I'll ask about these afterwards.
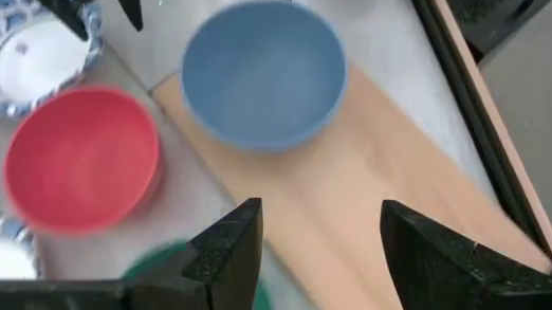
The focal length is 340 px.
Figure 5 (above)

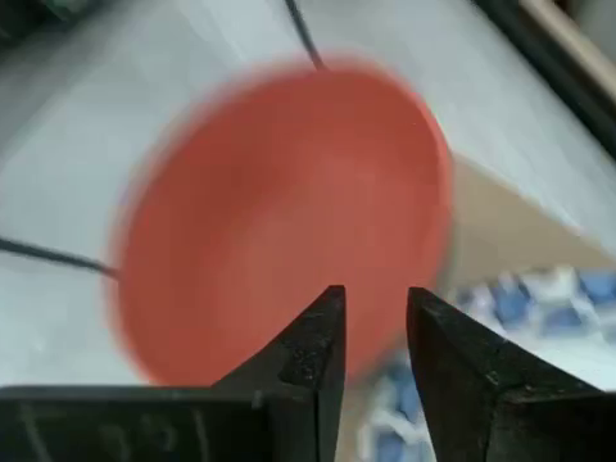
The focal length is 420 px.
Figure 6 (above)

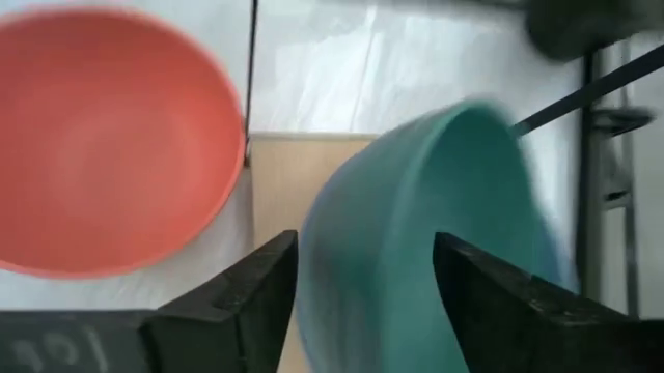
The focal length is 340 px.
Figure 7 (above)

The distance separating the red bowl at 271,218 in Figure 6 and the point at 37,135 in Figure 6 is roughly 12.8 inches.
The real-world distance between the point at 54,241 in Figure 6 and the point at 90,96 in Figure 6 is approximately 5.9 inches.
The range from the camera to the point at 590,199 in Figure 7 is 13.7 inches.
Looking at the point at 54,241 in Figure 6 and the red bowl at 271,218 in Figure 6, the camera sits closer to the red bowl at 271,218 in Figure 6.
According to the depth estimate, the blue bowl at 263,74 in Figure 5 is 14.2 inches from the camera.
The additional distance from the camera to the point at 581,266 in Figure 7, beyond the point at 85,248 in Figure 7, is 5.8 inches.
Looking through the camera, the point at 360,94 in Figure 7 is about 12.1 inches away.
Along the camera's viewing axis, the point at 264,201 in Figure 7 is 8.6 inches out.
